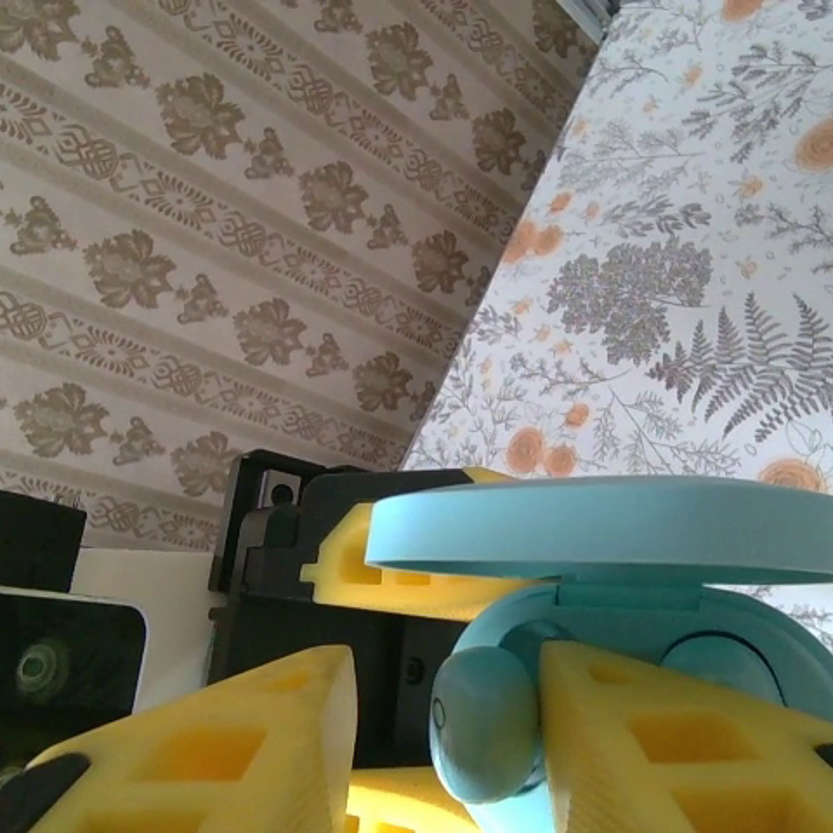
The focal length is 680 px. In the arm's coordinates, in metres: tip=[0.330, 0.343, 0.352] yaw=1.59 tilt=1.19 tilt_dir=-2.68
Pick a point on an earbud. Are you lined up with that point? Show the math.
Earbud: pixel (486, 729)
Where the gripper would land, going straight down: (447, 674)
Error right in the picture ~ 0.006 m
Error up in the picture ~ -0.007 m
Picture right, in the arm's axes = (cos(yaw), sin(yaw)) = (cos(1.59), sin(1.59)) = (-0.019, 1.000)
Picture up, in the arm's axes = (-sin(yaw), cos(yaw)) = (-1.000, -0.019)
Move = error right * picture right + error up * picture up = 0.006 * (-0.019, 1.000) + (-0.007) * (-1.000, -0.019) = (0.007, 0.006) m
Goal = tip + move = (0.330, 0.343) + (0.007, 0.006) = (0.337, 0.349) m
Distance to move = sqrt(0.007**2 + 0.006**2) = 0.009 m
Lined up (within 0.02 m)? 0.009 < 0.02, so yes
